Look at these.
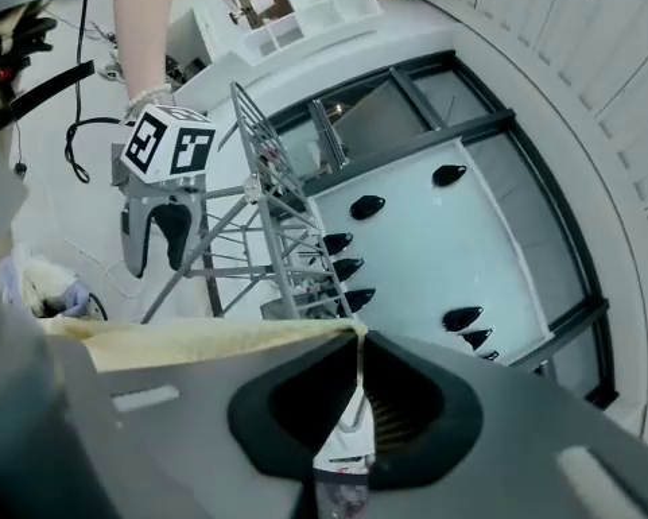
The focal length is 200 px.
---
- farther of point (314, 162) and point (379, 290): Point (314, 162).
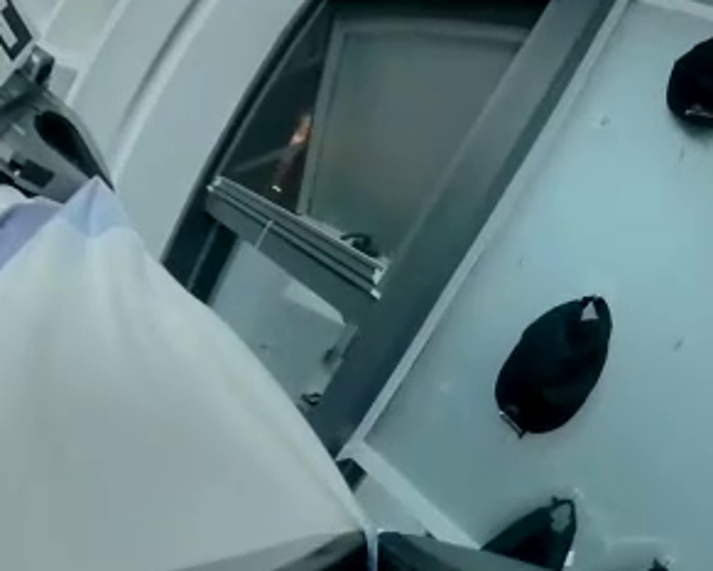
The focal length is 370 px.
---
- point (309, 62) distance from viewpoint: 1.23 m.
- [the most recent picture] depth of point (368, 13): 1.10 m.
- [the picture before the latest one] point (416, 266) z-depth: 1.24 m.
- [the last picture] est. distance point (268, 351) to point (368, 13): 1.14 m.
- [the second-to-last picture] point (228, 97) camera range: 1.53 m.
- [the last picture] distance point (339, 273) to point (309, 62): 0.87 m.
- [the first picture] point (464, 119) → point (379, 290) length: 1.60 m.
